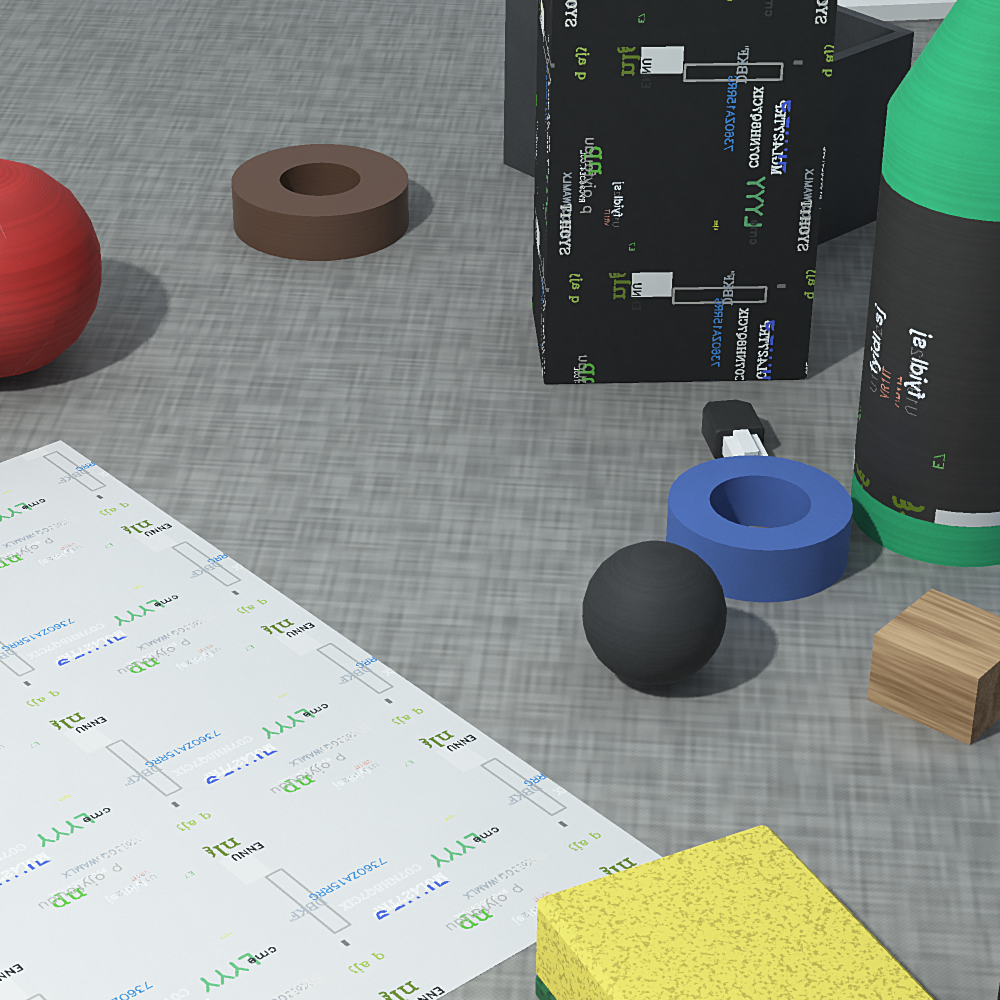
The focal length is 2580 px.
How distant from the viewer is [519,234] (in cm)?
102.3

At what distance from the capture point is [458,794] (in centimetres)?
71.3

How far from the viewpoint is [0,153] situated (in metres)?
1.086

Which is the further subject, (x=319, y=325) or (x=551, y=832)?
(x=319, y=325)

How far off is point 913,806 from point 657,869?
0.105 meters

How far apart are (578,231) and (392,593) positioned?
16.0cm

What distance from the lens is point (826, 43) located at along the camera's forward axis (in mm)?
856

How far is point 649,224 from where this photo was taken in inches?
34.88

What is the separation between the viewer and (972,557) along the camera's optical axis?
815 millimetres

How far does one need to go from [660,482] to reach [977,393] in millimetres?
121

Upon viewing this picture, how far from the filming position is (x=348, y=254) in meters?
1.002

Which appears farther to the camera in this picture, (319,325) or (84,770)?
(319,325)

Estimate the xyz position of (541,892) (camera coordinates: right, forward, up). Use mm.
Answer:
(11, 677, -103)

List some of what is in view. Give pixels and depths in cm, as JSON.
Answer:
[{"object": "plug", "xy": [732, 429], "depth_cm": 86.7}, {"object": "block", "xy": [940, 666], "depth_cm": 73.1}]

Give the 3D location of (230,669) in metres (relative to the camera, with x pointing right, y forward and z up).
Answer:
(-0.080, 0.763, -0.050)

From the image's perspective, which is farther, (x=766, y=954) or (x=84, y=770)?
(x=84, y=770)

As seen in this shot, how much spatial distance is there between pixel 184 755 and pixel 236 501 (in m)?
0.139

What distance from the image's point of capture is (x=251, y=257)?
100.3cm
